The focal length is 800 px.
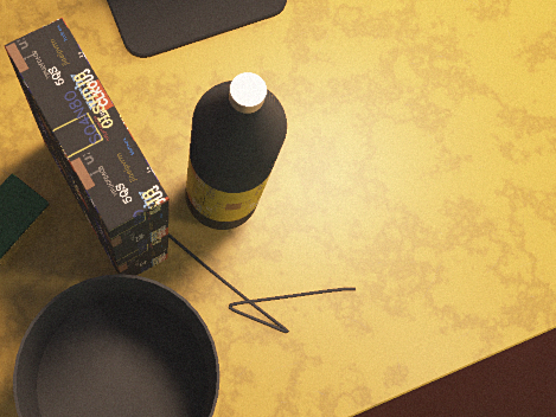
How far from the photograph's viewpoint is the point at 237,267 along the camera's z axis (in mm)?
933

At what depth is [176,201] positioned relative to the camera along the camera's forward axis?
3.095ft

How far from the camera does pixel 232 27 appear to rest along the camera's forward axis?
1.005 meters

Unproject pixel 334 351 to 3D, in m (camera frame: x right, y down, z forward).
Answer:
(0.063, 0.162, 0.924)

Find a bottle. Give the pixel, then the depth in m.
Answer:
[232,151], 0.704 m

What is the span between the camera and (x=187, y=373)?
89.0 cm

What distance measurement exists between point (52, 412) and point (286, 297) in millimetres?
289

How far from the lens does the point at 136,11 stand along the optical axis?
3.251 ft

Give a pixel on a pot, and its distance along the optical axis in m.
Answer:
(116, 379), 0.877 m

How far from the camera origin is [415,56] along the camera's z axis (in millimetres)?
1037

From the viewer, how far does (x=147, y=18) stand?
990 millimetres

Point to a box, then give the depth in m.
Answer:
[93,148], 0.682 m

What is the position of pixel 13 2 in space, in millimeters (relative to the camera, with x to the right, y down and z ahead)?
(-335, -261, 982)

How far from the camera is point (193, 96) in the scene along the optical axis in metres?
0.982
